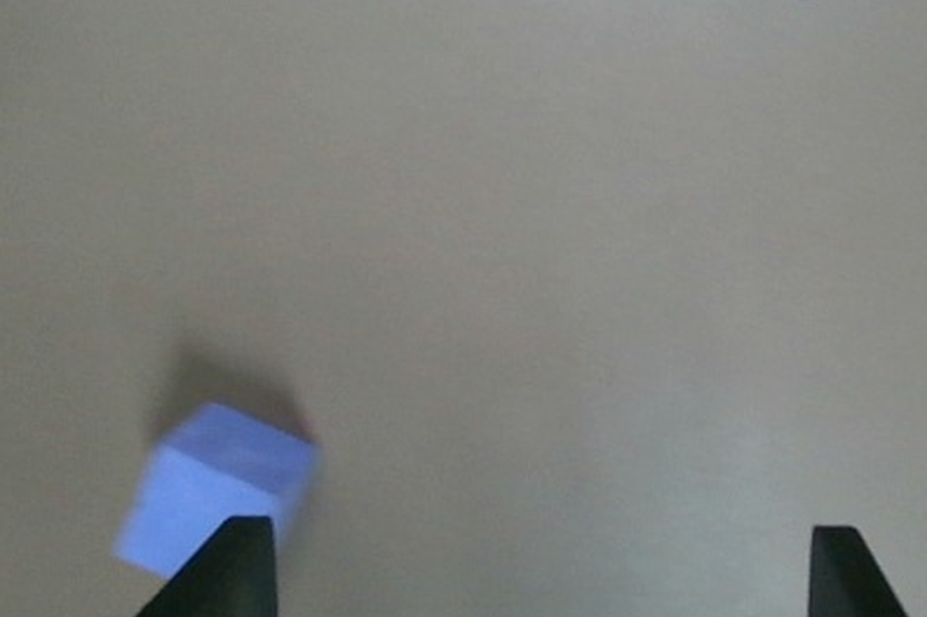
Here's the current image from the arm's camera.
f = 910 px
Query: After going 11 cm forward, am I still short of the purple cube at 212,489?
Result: Yes
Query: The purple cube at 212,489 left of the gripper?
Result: Yes
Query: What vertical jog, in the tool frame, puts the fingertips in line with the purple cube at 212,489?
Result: Down 7.6 cm
